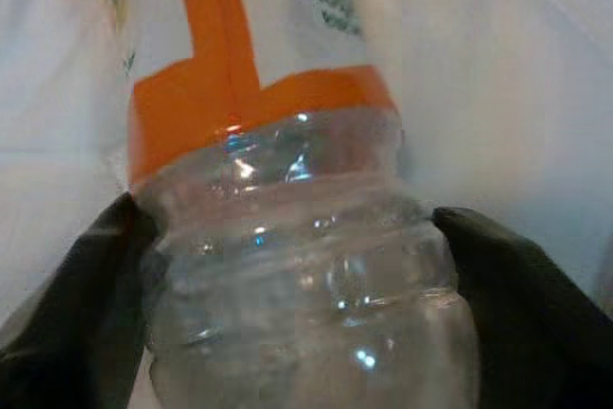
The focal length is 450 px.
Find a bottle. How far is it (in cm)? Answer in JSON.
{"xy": [312, 323], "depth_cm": 6.9}
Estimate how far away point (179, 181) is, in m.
0.079
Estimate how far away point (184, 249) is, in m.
0.078
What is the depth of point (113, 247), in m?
0.075
